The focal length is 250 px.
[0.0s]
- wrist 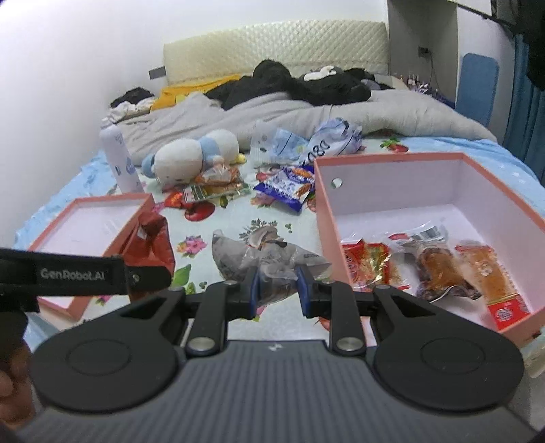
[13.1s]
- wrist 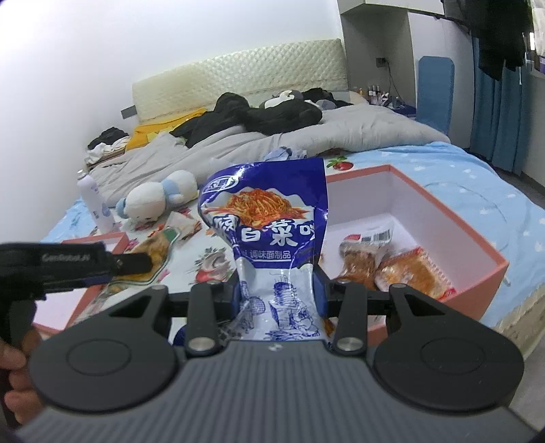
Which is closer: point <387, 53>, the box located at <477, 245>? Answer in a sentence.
Weighing point <387, 53> against the box located at <477, 245> for camera distance, the nearer is the box located at <477, 245>.

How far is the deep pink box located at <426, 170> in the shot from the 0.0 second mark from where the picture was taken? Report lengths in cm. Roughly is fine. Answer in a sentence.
The range from the camera to the deep pink box located at <426, 170> in the shot from the 0.0 second mark is 40 cm.

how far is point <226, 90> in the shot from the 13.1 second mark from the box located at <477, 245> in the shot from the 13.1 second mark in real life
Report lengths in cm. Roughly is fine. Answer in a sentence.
The Euclidean distance from the box located at <477, 245> in the shot from the 13.1 second mark to point <226, 90> in the shot from the 13.1 second mark measures 201 cm.

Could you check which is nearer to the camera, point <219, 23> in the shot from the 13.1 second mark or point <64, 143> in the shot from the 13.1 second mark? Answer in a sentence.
Comparing point <219, 23> in the shot from the 13.1 second mark and point <64, 143> in the shot from the 13.1 second mark, the smaller distance from the camera belongs to point <64, 143> in the shot from the 13.1 second mark.

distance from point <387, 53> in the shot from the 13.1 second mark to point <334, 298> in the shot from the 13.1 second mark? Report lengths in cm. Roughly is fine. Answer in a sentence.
The Euclidean distance from point <387, 53> in the shot from the 13.1 second mark to point <334, 298> in the shot from the 13.1 second mark measures 232 cm.

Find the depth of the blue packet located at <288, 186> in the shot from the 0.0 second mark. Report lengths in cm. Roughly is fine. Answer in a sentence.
The scene depth at the blue packet located at <288, 186> in the shot from the 0.0 second mark is 51 cm.

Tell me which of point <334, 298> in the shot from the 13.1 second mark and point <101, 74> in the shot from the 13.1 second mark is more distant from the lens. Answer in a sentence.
Depth comparison of point <334, 298> in the shot from the 13.1 second mark and point <101, 74> in the shot from the 13.1 second mark: the farther is point <101, 74> in the shot from the 13.1 second mark.

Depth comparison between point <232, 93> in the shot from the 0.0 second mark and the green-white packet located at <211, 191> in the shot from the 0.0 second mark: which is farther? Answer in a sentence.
Looking at point <232, 93> in the shot from the 0.0 second mark and the green-white packet located at <211, 191> in the shot from the 0.0 second mark, the one further back is point <232, 93> in the shot from the 0.0 second mark.

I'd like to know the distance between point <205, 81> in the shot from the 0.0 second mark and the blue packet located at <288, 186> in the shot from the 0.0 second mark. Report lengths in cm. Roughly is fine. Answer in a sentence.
Point <205, 81> in the shot from the 0.0 second mark and the blue packet located at <288, 186> in the shot from the 0.0 second mark sit about 165 cm from each other.

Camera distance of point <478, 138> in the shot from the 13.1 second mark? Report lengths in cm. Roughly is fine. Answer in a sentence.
The camera is separated from point <478, 138> in the shot from the 13.1 second mark by 171 cm.

